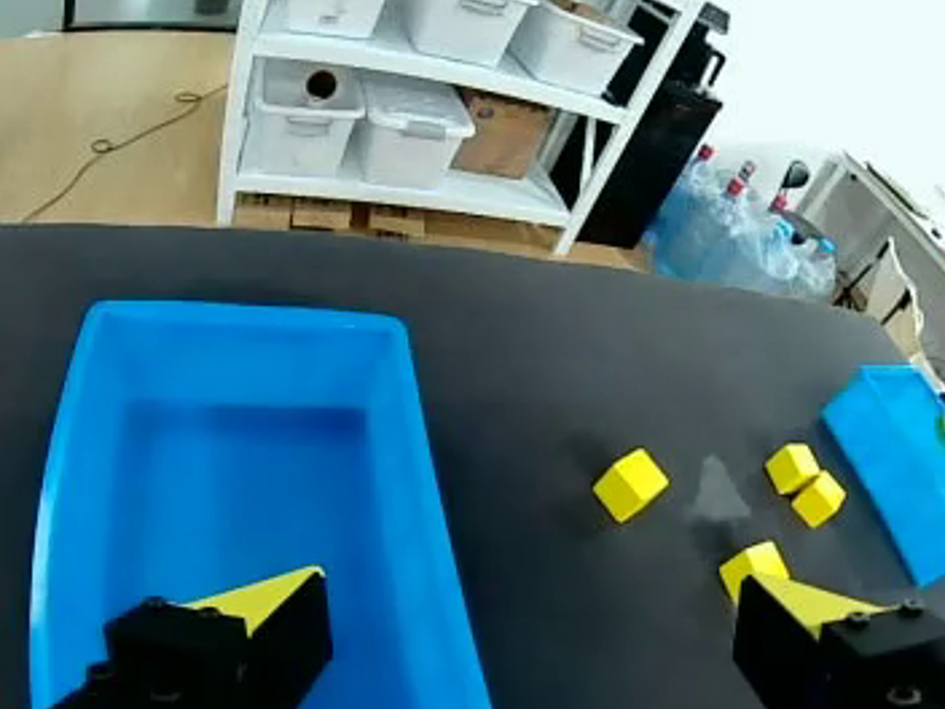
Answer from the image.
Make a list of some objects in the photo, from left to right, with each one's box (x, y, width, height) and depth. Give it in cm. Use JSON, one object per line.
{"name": "white metal shelf", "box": [236, 158, 333, 70], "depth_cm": 178.5}
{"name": "white plastic storage box", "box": [244, 62, 121, 115], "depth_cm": 127.8}
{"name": "white metal shelf", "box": [252, 0, 374, 124], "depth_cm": 118.7}
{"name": "white plastic storage box", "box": [357, 73, 118, 115], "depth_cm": 138.4}
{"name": "cardboard box", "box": [451, 89, 99, 91], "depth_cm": 167.0}
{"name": "white plastic storage box", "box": [510, 0, 134, 97], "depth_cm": 133.5}
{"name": "yellow cube", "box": [593, 448, 75, 76], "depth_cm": 34.2}
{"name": "plastic water bottle", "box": [644, 145, 73, 107], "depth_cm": 192.1}
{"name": "yellow cube", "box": [719, 540, 70, 64], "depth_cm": 33.7}
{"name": "yellow cube", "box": [765, 443, 57, 51], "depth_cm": 42.3}
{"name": "yellow cube", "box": [792, 470, 54, 59], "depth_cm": 41.3}

